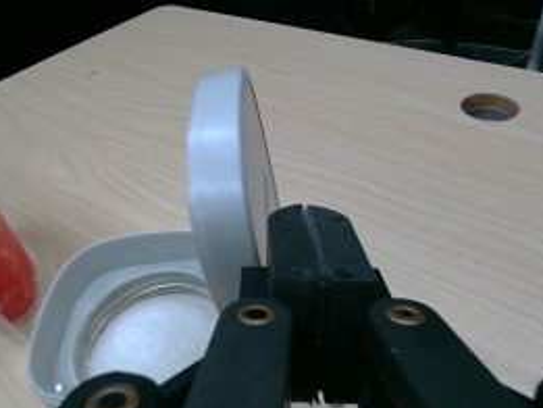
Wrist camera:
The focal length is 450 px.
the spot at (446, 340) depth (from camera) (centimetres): 7
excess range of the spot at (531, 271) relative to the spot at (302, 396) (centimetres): 19
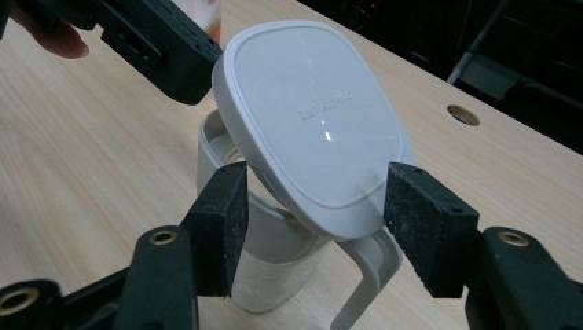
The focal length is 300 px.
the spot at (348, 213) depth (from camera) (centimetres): 9
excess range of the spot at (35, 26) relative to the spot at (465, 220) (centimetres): 6
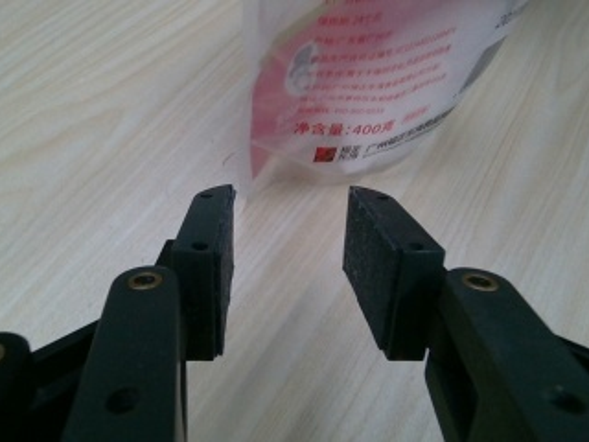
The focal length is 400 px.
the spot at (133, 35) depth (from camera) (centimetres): 21
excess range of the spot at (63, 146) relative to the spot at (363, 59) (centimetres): 5
